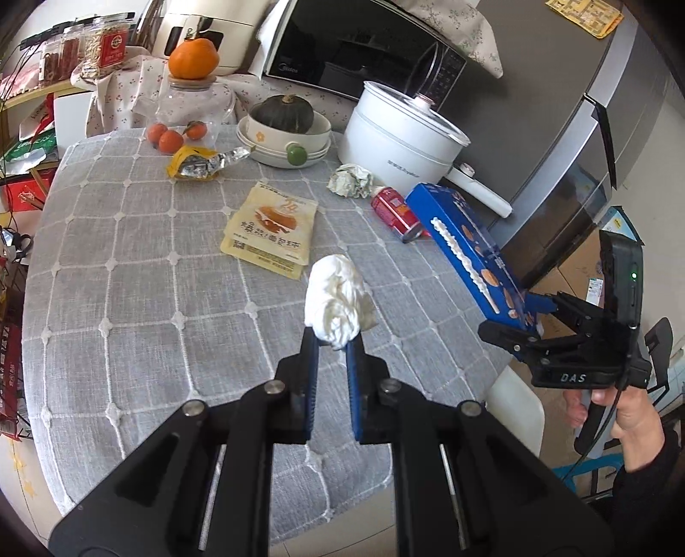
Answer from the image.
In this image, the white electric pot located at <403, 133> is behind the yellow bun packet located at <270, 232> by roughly 9.6 centimeters.
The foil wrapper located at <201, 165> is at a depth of 30.1 centimeters.
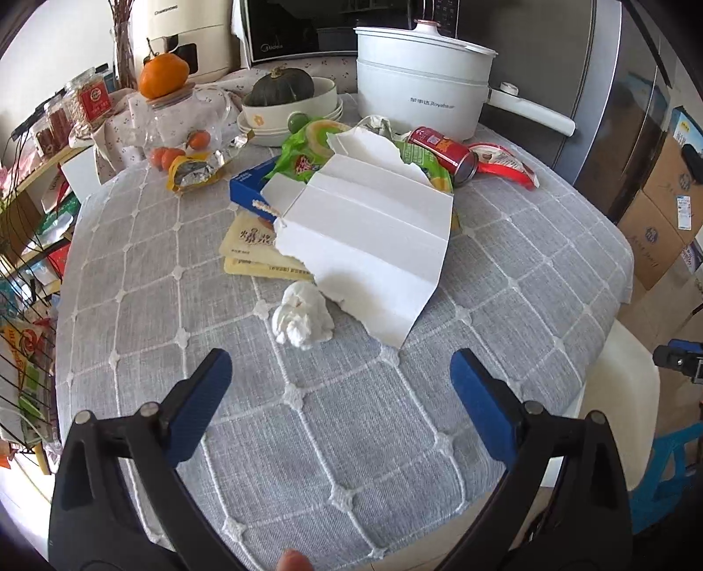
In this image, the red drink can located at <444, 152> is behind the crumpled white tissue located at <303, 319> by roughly 12.1 centimeters.
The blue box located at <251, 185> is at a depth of 21.6 centimeters.
